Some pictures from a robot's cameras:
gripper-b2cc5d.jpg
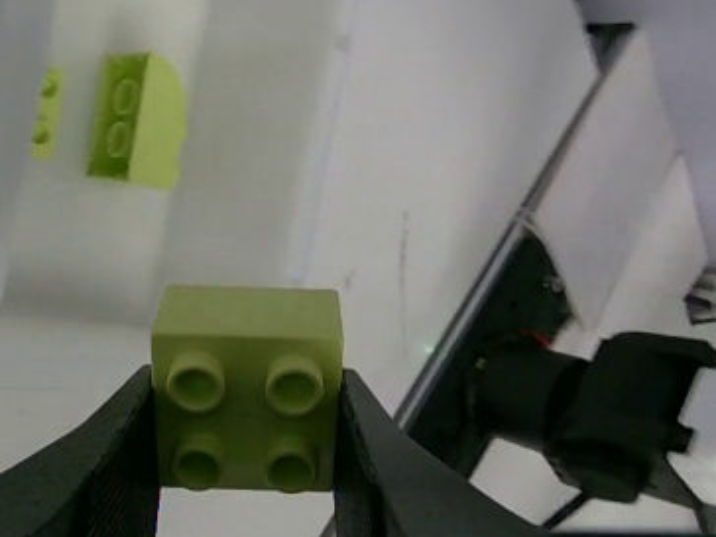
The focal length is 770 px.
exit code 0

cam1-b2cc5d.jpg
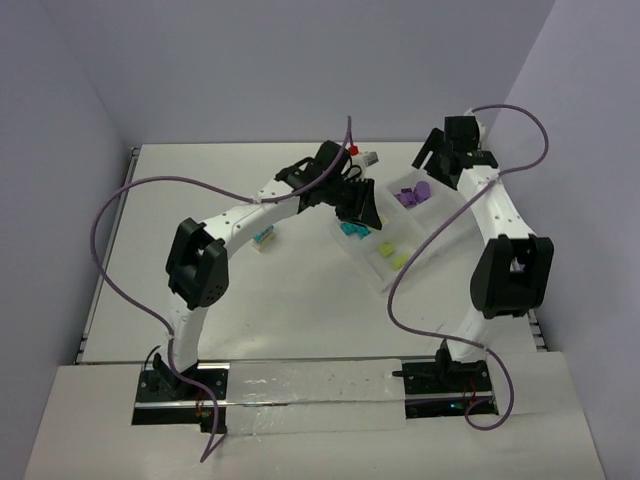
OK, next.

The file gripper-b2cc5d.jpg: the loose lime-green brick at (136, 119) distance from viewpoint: 27.9 cm
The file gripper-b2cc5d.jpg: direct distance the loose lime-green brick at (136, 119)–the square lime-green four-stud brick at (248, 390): 17.7 cm
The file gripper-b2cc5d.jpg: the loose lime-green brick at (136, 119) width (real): 3.5 cm
